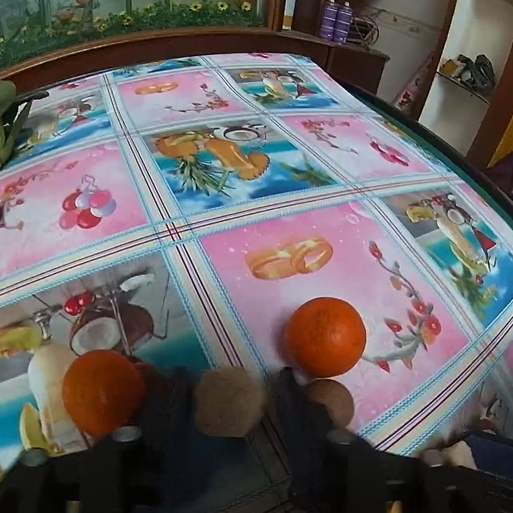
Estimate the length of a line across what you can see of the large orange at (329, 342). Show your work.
Physical size: about 3.3 cm
Edge pixels: (296, 309), (354, 367)
Size in pixels = sqrt((354 - 296)^2 + (367 - 309)^2) = 82 px
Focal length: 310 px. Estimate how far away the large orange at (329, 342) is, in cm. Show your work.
Distance from the camera = focal length * physical size / size in pixels = 310 * 3.3 / 82 = 12.5 cm
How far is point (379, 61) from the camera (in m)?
1.064
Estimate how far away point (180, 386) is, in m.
0.104
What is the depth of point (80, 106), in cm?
28.4
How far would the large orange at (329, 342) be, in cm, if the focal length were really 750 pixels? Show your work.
Distance from the camera = focal length * physical size / size in pixels = 750 * 3.3 / 82 = 30.2 cm
